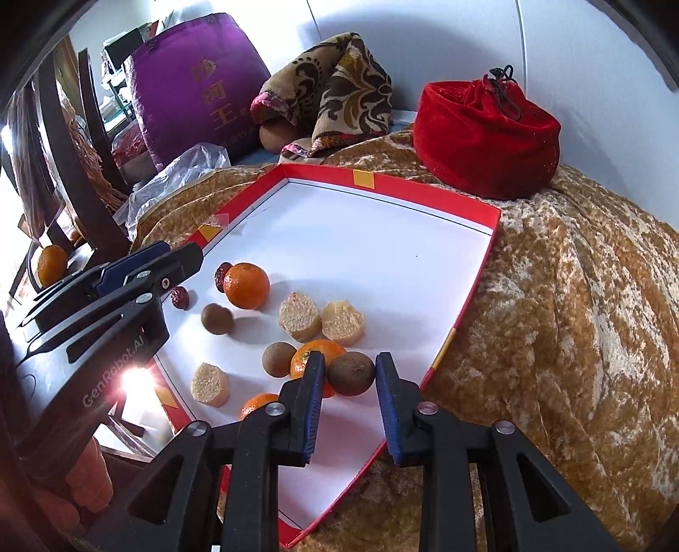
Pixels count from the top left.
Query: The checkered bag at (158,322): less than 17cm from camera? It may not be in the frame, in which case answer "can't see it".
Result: can't see it
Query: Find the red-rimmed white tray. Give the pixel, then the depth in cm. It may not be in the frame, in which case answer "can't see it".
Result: (382,238), 21.4cm
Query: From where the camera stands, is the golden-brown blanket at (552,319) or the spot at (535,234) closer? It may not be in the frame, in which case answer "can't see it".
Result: The golden-brown blanket at (552,319)
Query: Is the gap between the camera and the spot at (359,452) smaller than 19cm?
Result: Yep
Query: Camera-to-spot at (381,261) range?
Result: Approx. 20.0cm
